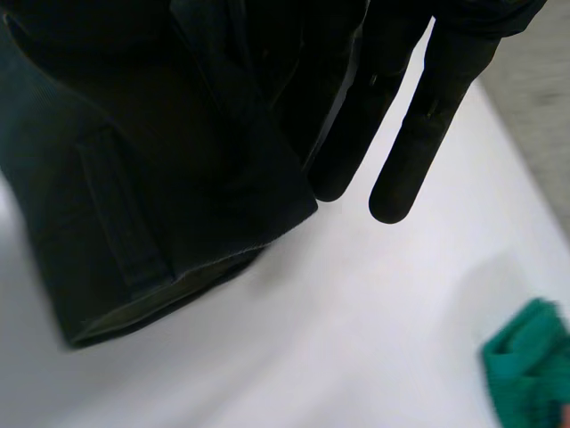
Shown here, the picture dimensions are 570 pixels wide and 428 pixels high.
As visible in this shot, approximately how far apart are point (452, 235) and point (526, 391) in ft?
0.474

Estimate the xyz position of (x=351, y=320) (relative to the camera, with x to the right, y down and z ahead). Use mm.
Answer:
(47, 74, 236)

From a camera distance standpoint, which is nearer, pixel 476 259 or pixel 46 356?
pixel 46 356

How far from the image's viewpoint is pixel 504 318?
1.161 feet

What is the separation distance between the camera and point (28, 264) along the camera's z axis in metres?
0.146

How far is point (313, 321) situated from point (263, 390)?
52mm

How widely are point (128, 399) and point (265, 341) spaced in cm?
7.4

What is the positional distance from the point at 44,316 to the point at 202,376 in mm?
74

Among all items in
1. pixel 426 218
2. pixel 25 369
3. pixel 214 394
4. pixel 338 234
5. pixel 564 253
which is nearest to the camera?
pixel 25 369

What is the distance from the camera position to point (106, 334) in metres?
0.152

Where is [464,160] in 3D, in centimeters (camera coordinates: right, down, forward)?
(23.2, -6.5, 44.4)

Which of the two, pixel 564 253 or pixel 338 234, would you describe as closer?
pixel 338 234

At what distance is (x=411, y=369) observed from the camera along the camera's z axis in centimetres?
25.1

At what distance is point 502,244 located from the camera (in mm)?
419

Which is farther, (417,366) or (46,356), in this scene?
(417,366)

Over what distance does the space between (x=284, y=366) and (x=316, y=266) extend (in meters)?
0.069

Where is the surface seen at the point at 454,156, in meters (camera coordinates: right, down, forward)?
(0.213, -0.067, 0.431)

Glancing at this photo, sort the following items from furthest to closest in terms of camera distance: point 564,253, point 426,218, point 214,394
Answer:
point 564,253, point 426,218, point 214,394

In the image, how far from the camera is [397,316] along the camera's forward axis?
0.864 ft

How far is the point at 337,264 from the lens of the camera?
0.817ft

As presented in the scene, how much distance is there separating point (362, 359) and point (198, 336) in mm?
114

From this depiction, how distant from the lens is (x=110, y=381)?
147 mm

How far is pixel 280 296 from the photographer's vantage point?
0.695ft
